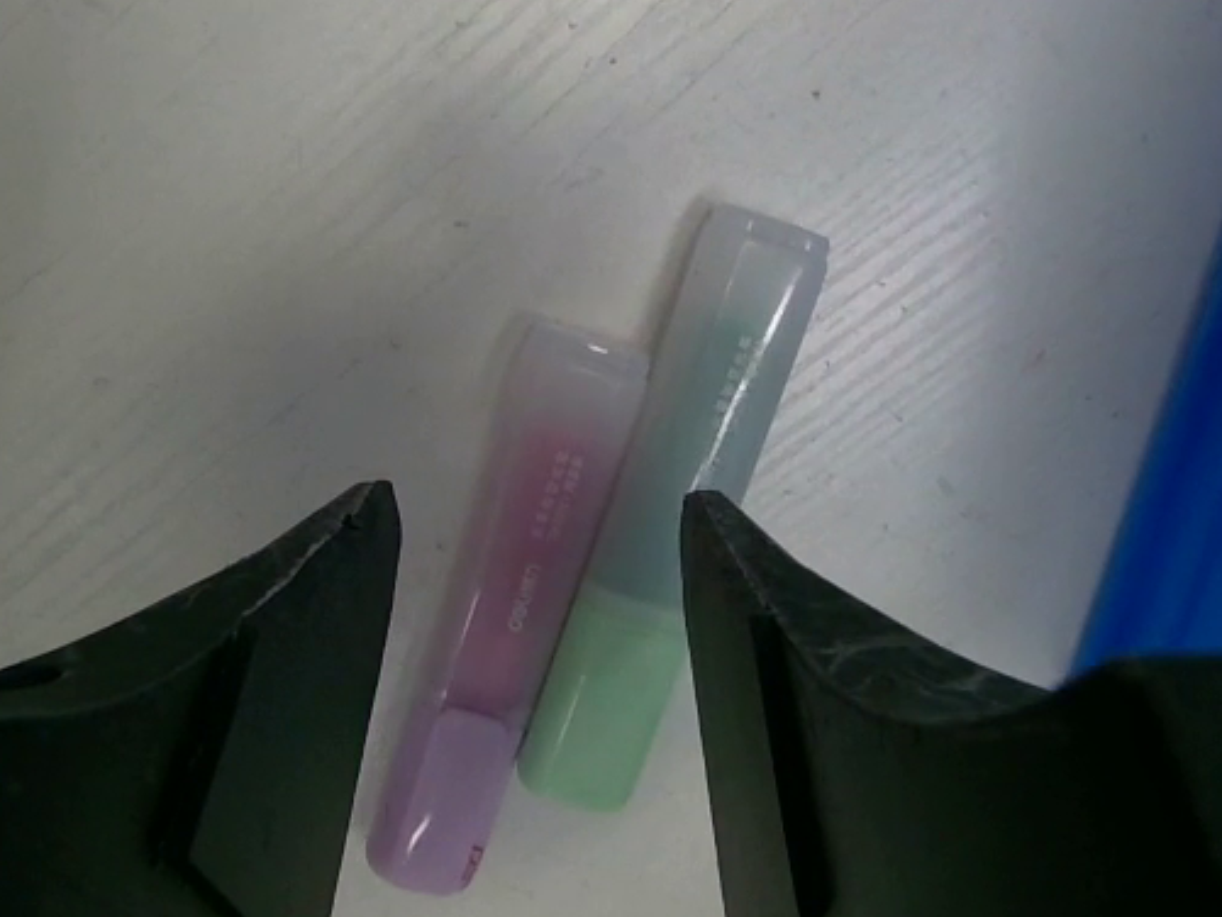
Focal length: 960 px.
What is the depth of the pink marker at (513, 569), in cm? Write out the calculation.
Real span ~ 11.3 cm
Edges: (407, 888), (591, 338)
Span in the image = sqrt((591 - 407)**2 + (888 - 338)**2) = 580 px
Depth = focal length * real span / span in the image = 960 * 11.3 / 580 = 18.7 cm
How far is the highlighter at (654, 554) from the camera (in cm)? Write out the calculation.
Real span ~ 11.6 cm
Edges: (566, 803), (774, 220)
Span in the image = sqrt((774 - 566)**2 + (803 - 220)**2) = 619 px
Depth = focal length * real span / span in the image = 960 * 11.6 / 619 = 18.0 cm
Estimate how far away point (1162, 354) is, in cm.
18.4
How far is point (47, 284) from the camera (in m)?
0.167
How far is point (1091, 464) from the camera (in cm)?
18.8
